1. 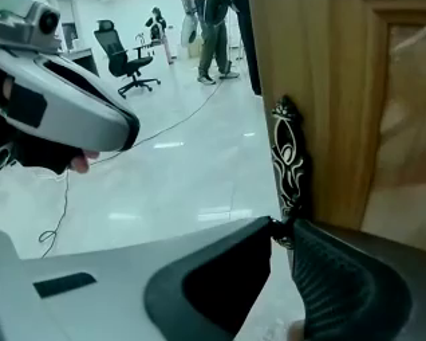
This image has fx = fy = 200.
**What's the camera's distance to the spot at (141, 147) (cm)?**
145.0

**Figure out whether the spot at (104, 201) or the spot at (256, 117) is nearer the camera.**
spot at (104, 201)

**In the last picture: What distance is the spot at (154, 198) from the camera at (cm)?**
102.7

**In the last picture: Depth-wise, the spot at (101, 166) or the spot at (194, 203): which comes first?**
spot at (194, 203)

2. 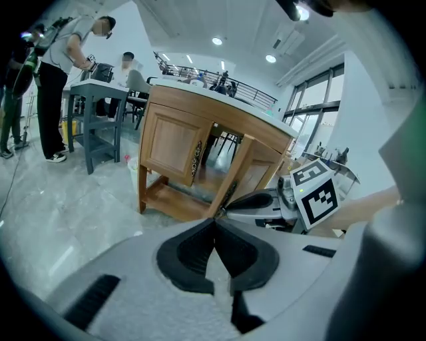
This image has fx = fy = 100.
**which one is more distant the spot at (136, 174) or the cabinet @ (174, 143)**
spot at (136, 174)

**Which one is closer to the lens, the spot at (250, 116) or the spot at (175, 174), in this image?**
spot at (250, 116)

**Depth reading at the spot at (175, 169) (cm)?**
41.1

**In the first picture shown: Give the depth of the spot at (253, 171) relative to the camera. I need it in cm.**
97.8

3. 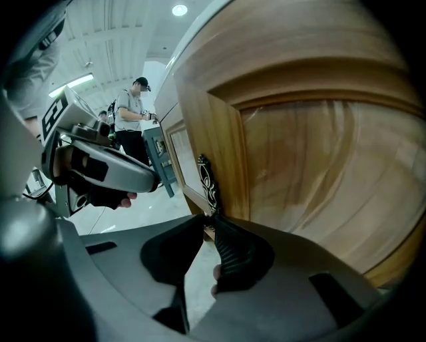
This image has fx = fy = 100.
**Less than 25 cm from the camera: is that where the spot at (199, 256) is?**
No.

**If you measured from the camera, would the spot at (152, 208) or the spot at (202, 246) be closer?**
spot at (202, 246)

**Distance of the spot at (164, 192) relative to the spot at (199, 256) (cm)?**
91.5

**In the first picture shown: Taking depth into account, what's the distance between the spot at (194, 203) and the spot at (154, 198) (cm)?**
21.8

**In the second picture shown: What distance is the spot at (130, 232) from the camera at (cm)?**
44.8

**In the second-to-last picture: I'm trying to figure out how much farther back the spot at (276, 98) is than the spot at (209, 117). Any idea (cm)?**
431.2

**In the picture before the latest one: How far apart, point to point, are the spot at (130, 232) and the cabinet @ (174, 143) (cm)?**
60.3

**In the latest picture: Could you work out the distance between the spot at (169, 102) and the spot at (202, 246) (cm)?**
70.6

